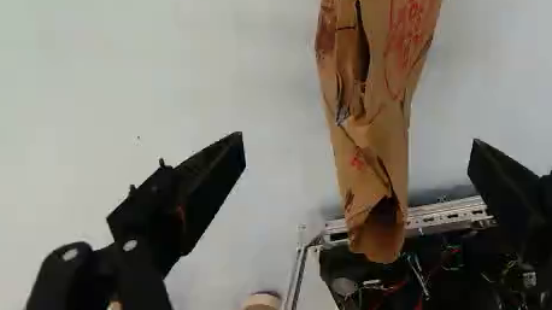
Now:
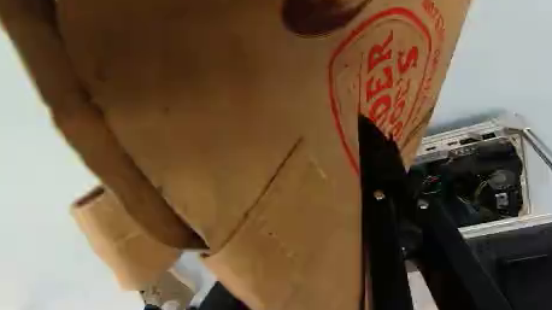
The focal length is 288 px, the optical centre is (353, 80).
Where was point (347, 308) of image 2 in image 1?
moved
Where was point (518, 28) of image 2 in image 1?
out of view
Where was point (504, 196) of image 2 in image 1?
[533, 275]
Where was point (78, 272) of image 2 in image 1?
hidden
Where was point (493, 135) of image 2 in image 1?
hidden
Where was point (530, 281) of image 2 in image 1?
out of view
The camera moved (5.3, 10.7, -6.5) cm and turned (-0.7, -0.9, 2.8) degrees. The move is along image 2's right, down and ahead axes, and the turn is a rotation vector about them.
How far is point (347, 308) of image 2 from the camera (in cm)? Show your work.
In image 1: it moved, so can't triangulate
Depth ~ 9.1 cm
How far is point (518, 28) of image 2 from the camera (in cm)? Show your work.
In image 1: out of view, so can't triangulate
Depth ~ 63.0 cm
